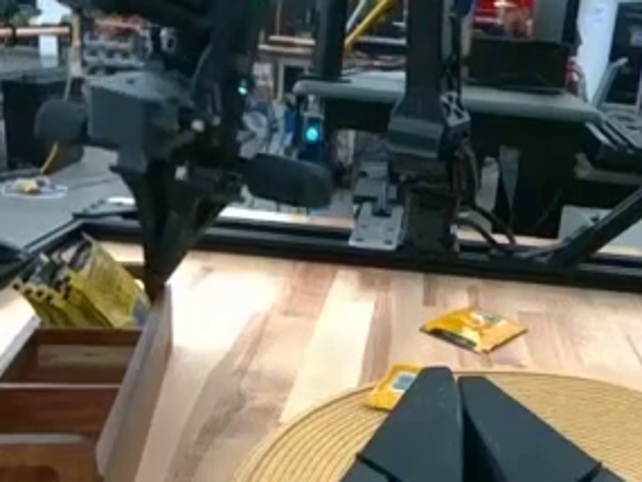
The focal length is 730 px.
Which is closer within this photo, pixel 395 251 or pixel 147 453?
pixel 147 453

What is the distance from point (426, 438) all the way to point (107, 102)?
413 millimetres

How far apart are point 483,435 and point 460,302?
0.608 m

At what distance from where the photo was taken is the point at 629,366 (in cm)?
57.4

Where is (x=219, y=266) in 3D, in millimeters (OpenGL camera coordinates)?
(-98, -26, -736)

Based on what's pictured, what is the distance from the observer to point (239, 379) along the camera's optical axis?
53.7cm

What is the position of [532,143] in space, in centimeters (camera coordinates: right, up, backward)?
(29.3, 13.5, -99.1)

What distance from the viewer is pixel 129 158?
0.465 m

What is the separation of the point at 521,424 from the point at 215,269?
25.94 inches

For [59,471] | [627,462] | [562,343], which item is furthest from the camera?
[562,343]

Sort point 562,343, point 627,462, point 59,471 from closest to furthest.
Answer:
point 59,471 < point 627,462 < point 562,343

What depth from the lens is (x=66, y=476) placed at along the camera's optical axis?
0.317 meters

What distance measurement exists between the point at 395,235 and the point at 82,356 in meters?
0.418

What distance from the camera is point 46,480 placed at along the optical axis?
1.076ft

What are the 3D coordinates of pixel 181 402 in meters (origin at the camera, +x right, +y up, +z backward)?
(-0.094, -0.110, -0.504)

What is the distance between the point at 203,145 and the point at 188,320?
0.189m

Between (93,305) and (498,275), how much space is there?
43.0cm

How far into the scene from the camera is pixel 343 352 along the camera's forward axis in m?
0.579

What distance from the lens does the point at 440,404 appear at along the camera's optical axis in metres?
0.090

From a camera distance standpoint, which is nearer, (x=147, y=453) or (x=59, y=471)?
(x=59, y=471)

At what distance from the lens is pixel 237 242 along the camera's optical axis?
31.24 inches

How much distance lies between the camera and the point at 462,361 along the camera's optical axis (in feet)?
1.893
